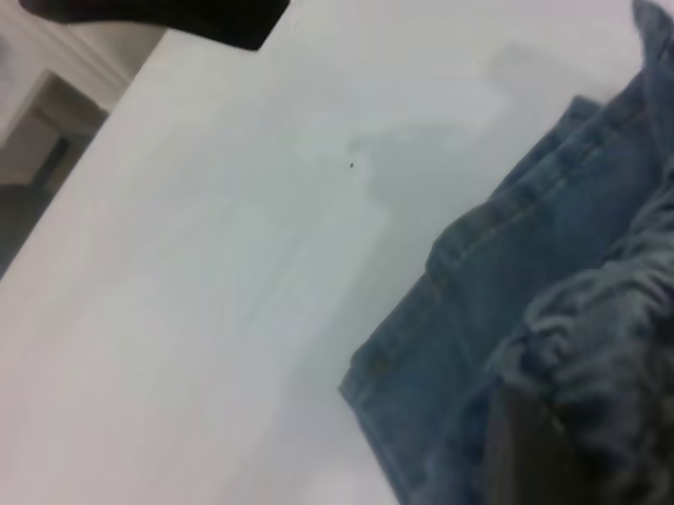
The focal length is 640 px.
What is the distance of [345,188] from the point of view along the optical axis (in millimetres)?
405

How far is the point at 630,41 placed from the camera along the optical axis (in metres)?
0.331

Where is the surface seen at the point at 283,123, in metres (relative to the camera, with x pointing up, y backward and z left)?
(0.101, -0.483, 0.036)

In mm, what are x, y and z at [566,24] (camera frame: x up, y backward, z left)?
(131, -362, -132)

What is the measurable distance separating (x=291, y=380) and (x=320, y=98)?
216 millimetres

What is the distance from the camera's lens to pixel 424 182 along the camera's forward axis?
368 mm

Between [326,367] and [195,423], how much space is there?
0.098 m

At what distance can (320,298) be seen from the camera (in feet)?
1.231

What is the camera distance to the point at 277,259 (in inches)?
16.29

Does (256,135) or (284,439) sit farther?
(256,135)

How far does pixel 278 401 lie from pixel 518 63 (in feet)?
0.772

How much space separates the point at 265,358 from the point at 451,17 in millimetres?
251

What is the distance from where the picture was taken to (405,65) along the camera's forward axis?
427 millimetres

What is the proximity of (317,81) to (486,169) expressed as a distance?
0.186 meters

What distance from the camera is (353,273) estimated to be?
369 mm

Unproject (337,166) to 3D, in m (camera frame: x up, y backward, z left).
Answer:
(0.060, -0.420, -0.004)

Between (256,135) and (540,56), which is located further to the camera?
(256,135)

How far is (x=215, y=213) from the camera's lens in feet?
1.579

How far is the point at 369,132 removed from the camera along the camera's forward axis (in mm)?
418

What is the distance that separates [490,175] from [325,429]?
159 millimetres
